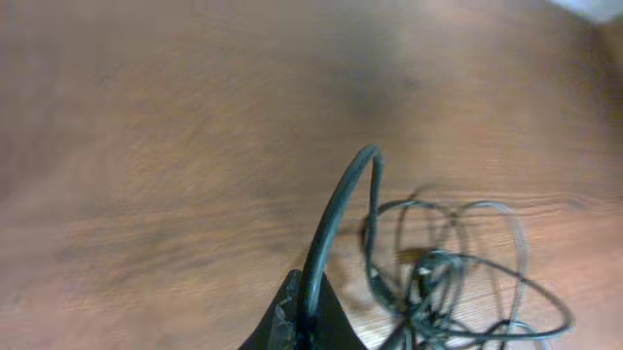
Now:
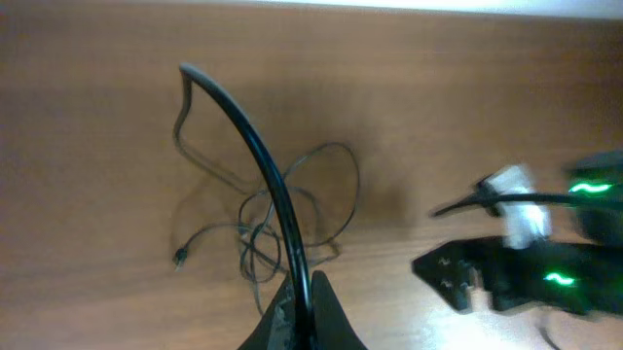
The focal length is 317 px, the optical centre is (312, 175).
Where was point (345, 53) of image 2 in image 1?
out of view
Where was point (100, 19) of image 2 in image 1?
out of view
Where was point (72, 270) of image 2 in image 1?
out of view
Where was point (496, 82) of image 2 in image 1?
[517, 33]
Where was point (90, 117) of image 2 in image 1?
out of view
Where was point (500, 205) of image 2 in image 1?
moved
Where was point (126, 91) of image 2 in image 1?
out of view
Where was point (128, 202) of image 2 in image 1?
out of view
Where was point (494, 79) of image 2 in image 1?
[514, 29]
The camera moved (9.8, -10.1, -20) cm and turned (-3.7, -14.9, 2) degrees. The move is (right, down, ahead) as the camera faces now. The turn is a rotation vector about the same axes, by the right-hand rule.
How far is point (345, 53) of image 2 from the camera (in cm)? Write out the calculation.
Match in image 1: out of view, so can't triangulate
Estimated depth ≈ 53.8 cm
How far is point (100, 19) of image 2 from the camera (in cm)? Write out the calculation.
Match in image 1: out of view, so can't triangulate
Estimated depth ≈ 46.0 cm
